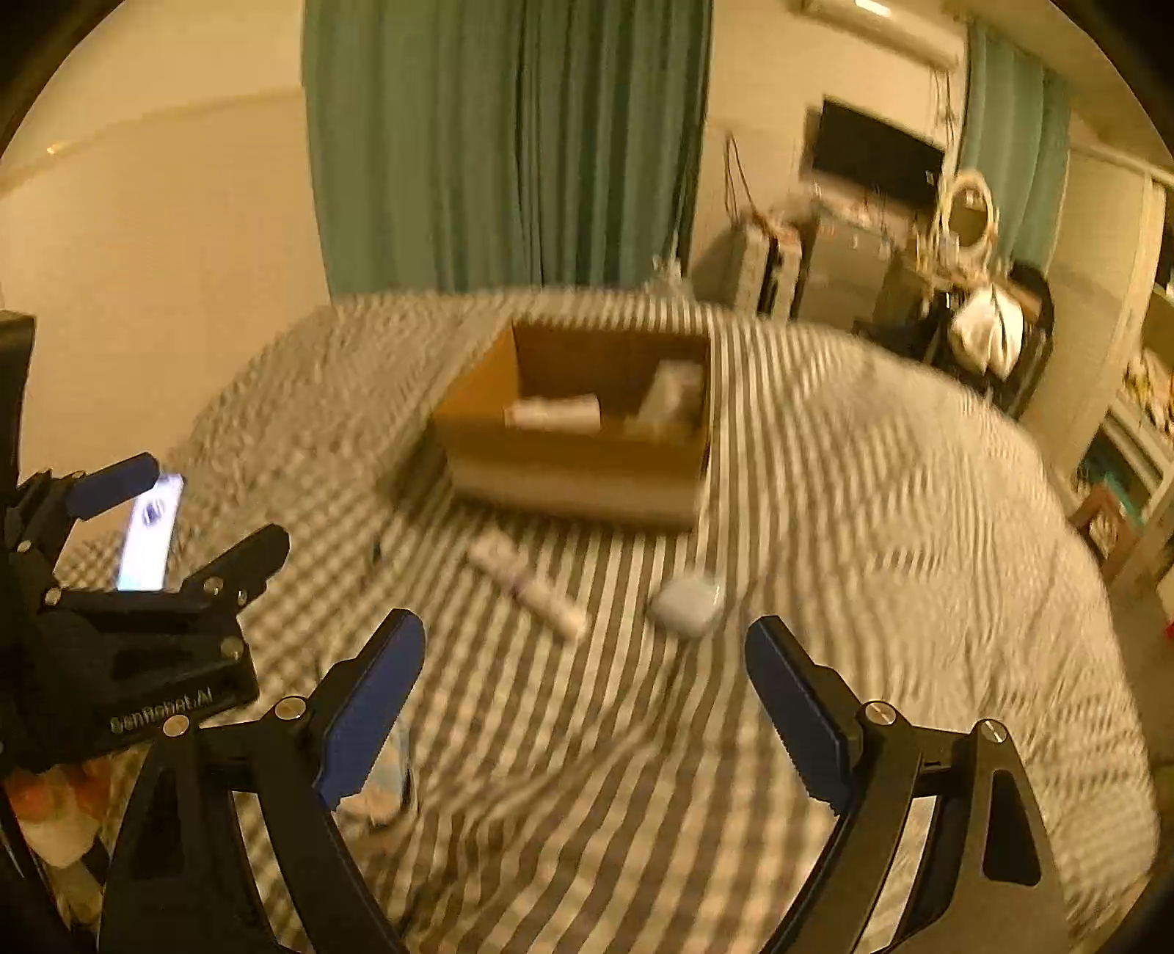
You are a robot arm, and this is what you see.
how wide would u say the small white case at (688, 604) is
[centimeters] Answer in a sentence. For the small white case at (688, 604), the width is 5.8 centimeters.
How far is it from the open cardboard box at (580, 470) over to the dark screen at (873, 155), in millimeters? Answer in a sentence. The 3D distance between the open cardboard box at (580, 470) and the dark screen at (873, 155) comes to 2459 millimeters.
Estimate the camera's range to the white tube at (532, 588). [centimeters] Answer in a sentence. The estimated depth of the white tube at (532, 588) from the camera is 33.1 centimeters.
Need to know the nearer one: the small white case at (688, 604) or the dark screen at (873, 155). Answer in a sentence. Looking at the small white case at (688, 604) and the dark screen at (873, 155), the camera sits closer to the small white case.
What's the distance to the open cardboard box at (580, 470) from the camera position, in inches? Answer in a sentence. The distance from the camera to the open cardboard box at (580, 470) is 13.6 inches.
